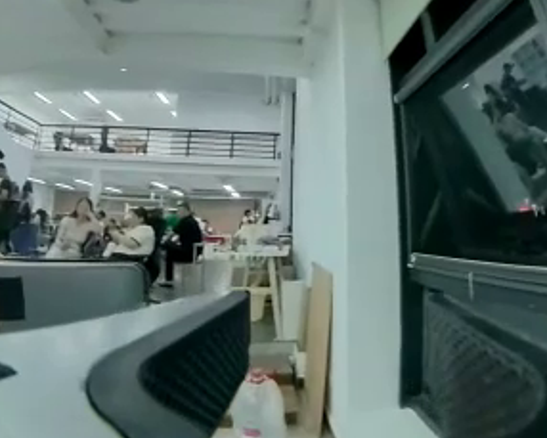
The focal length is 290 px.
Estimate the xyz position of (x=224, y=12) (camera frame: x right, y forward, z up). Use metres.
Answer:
(-0.418, 1.793, 1.478)

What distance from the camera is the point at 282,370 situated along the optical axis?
204.8 centimetres

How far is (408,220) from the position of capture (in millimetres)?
1129

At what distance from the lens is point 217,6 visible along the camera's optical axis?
1.732 m

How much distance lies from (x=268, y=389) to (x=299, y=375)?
771 millimetres

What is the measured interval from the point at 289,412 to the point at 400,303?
104.2 centimetres

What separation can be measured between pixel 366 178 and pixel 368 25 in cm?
81.3

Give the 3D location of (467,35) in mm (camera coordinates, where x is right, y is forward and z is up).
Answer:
(582, 634, 549)

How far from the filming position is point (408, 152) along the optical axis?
111.5 cm

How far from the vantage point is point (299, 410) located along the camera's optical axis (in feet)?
5.654

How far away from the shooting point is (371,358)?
1174 millimetres

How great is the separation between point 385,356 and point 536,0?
1.360 m

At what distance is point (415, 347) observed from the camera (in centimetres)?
114.5

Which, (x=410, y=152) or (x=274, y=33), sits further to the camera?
(x=274, y=33)

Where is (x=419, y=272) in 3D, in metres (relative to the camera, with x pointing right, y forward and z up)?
(0.556, 1.038, -0.226)

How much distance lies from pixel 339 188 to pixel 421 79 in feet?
1.975

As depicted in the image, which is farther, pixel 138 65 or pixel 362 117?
pixel 138 65

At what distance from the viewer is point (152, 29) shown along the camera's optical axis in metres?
1.994

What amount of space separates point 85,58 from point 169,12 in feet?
3.098

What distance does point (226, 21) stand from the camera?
6.242 ft

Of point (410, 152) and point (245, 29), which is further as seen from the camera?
point (245, 29)
